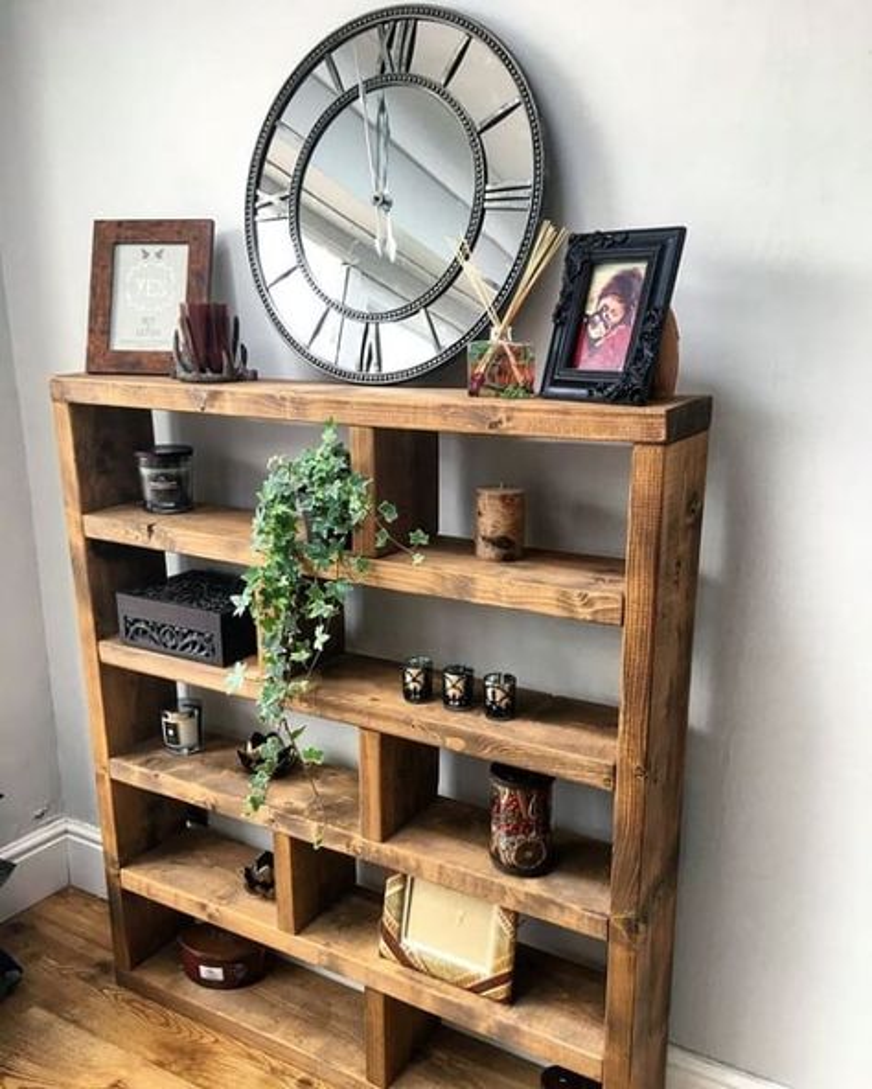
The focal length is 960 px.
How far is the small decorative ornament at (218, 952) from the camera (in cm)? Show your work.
Opposite edges: (178, 940), (264, 974)
Real size ≈ 19.4 cm
Apparent size = √((264 - 178)² + (974 - 940)²) = 92 px
Distance from the camera = focal length · real size / apparent size = 960 · 19.4 / 92 = 202.4 cm
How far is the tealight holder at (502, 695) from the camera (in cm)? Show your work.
Opposite edges: (500, 671), (500, 719)
Real size ≈ 7.4 cm
Apparent size = 719 - 671 = 48 px
Distance from the camera = focal length · real size / apparent size = 960 · 7.4 / 48 = 148.0 cm
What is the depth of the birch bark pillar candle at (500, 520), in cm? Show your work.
Opposite edges: (500, 487), (500, 561)
Real size ≈ 11.1 cm
Apparent size = 561 - 487 = 74 px
Distance from the camera = focal length · real size / apparent size = 960 · 11.1 / 74 = 144.0 cm
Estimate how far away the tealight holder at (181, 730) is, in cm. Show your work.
Opposite edges: (181, 700), (181, 753)
Real size ≈ 11.1 cm
Apparent size = 753 - 700 = 53 px
Distance from the camera = focal length · real size / apparent size = 960 · 11.1 / 53 = 201.1 cm
